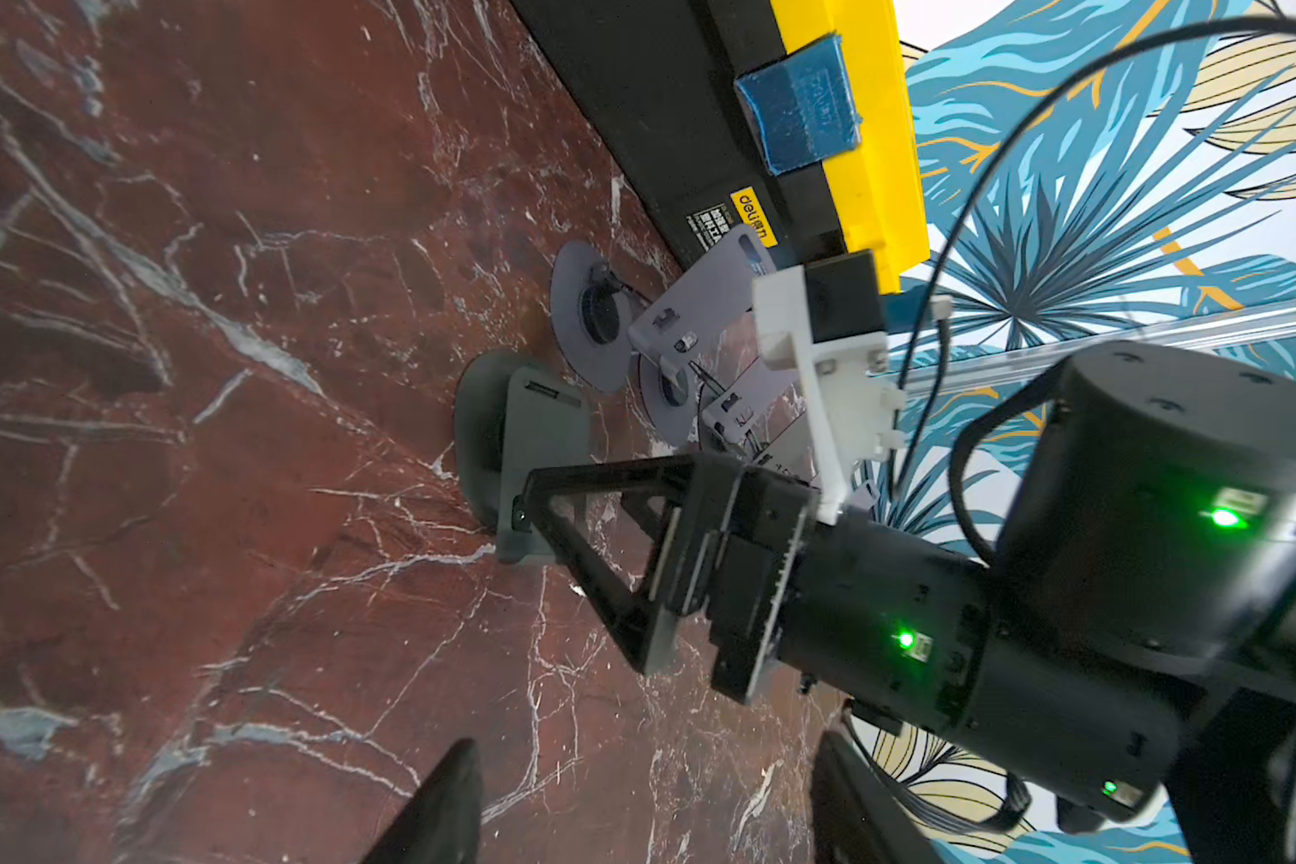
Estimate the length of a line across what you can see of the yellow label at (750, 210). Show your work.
Physical size ≈ 4.5 cm
Edge pixels: (740, 189), (767, 246)
Apparent size = √((767 - 740)² + (246 - 189)²) = 63 px
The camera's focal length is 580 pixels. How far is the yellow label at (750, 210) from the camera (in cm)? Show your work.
Distance = focal length · physical size / apparent size = 580 · 4.5 / 63 = 41.4 cm
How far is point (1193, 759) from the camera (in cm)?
16.3
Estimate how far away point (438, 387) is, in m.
0.241
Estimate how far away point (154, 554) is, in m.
0.152
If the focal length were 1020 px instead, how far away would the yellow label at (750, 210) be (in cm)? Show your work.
Distance = focal length · physical size / apparent size = 1020 · 4.5 / 63 = 72.9 cm
